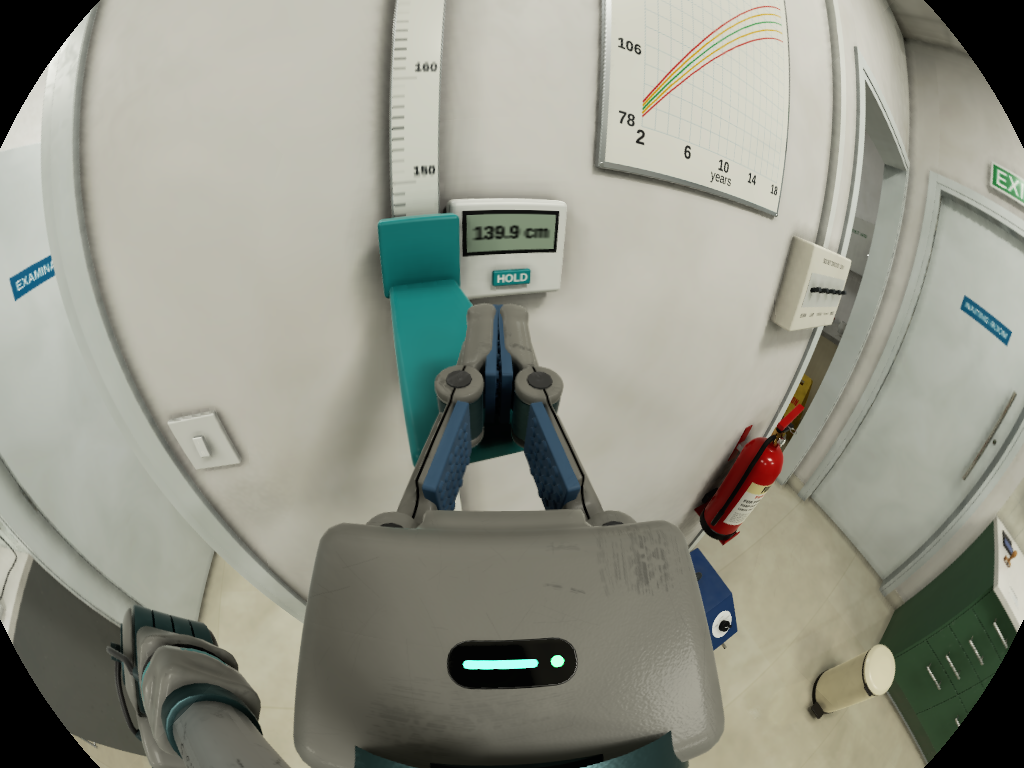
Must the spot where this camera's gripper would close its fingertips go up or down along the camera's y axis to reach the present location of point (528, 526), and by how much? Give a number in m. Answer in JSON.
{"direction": "down", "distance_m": 0.042}

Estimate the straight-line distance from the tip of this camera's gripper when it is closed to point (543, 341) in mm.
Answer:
290

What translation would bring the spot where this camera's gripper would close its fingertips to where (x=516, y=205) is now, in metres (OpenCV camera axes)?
(0.010, -0.153, 0.155)

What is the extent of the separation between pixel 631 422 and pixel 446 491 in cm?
55.1

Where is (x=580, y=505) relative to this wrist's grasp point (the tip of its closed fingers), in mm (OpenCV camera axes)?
(23, 46, -54)

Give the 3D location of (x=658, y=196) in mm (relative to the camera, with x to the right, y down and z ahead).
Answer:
(185, -236, 356)

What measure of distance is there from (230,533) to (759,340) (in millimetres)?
1106

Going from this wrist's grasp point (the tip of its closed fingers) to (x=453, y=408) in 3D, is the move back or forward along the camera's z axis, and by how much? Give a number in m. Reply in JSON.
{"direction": "back", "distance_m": 0.038}

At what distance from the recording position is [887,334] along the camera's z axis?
3.254 ft

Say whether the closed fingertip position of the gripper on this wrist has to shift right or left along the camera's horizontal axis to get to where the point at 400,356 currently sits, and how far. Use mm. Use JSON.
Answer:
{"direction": "left", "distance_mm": 54}

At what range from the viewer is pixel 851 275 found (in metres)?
1.760

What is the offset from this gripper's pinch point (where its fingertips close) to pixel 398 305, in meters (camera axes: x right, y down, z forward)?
(-0.078, -0.043, 0.100)

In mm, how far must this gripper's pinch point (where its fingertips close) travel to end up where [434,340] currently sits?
68

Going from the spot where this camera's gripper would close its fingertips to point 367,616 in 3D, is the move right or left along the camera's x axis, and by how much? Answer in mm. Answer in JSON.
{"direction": "left", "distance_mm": 17}

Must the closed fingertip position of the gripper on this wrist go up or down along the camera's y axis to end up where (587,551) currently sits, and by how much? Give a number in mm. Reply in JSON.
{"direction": "down", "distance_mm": 43}

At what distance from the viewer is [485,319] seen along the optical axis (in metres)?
0.126

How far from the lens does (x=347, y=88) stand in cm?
19.2

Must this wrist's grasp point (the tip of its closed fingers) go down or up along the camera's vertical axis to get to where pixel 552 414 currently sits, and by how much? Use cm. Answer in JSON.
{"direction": "down", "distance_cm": 2.3}

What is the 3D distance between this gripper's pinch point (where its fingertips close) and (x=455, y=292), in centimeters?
14.2

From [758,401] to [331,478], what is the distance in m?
1.024
